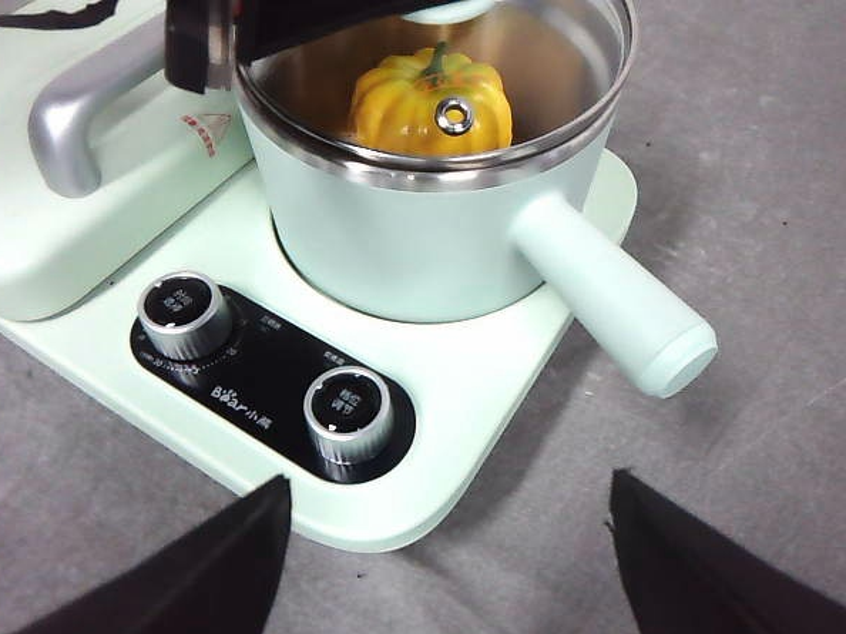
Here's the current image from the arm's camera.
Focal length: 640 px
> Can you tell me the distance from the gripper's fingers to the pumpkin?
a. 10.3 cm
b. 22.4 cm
b.
